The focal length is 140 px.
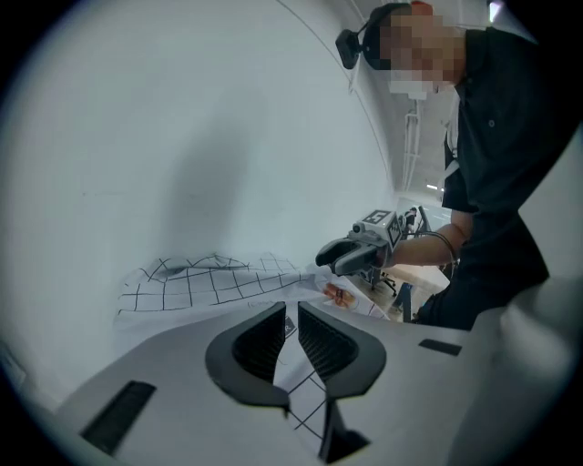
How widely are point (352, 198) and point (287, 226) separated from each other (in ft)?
3.213

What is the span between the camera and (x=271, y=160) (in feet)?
1.815

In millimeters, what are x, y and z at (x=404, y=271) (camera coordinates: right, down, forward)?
(771, 259, 768)

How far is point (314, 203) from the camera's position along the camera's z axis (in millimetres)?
888

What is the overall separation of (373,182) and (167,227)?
2.401m

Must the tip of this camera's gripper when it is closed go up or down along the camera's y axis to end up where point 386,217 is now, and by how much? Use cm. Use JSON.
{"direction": "up", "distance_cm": 8.9}

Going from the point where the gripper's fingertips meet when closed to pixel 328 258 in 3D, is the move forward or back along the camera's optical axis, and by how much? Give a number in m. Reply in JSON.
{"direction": "forward", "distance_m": 0.188}

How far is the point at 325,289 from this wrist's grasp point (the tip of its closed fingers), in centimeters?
38.7

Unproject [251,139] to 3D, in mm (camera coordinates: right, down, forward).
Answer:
(-150, -361, 455)

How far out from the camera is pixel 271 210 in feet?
2.114

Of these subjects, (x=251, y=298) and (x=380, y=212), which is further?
(x=251, y=298)

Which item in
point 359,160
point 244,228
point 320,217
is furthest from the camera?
point 359,160

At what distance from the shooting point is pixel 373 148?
1480 mm

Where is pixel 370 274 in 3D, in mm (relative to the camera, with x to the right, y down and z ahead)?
(176, 90, 275)

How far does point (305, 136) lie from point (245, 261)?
687mm

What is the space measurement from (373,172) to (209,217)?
2154 mm

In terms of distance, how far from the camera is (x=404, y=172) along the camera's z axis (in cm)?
334.7

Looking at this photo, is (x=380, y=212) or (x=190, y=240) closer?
(x=380, y=212)

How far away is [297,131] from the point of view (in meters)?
0.589

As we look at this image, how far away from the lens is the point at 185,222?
38.5 cm

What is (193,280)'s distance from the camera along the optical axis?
344mm

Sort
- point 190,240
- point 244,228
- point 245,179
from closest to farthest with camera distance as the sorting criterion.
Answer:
point 190,240
point 245,179
point 244,228

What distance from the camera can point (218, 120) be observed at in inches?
13.56

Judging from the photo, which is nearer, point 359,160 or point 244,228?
point 244,228

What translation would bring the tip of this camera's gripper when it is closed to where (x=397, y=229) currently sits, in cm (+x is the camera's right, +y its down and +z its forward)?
(22.6, -6.2, 14.8)

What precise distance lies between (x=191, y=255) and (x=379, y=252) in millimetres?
559

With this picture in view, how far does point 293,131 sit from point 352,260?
65.1cm
